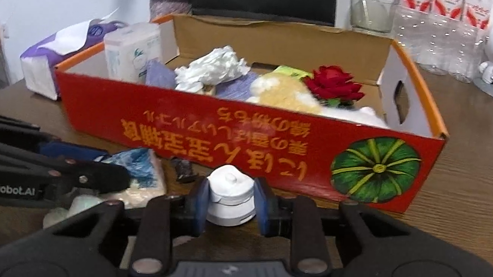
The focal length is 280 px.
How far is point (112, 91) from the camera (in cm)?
20.7
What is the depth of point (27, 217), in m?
0.167
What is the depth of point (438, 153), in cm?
13.6
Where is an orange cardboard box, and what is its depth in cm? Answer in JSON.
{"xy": [306, 154], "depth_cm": 17.1}
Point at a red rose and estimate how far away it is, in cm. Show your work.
Location: (329, 82)
Endpoints: (318, 69), (349, 102)
Size in pixels = √((349 − 318)² + (102 − 69)²) = 45 px
Real size ≈ 4.1 cm
Depth = focal length × real size / size in pixels = 280 × 4.1 / 45 = 25.5 cm
